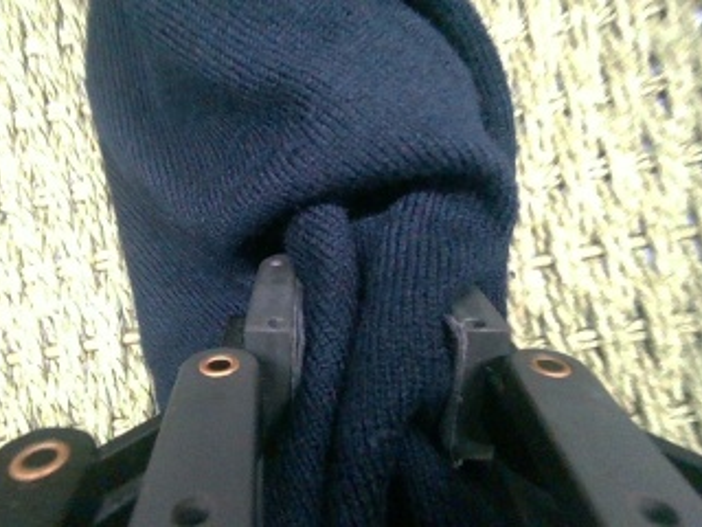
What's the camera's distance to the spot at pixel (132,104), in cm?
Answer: 9.8 cm.
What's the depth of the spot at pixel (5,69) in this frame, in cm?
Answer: 14.1 cm.
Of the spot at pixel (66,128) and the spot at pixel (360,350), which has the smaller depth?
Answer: The spot at pixel (360,350).
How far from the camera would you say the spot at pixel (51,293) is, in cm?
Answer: 13.2 cm.
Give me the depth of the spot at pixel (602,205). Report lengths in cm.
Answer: 14.2 cm.
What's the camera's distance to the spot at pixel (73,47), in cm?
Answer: 14.3 cm.
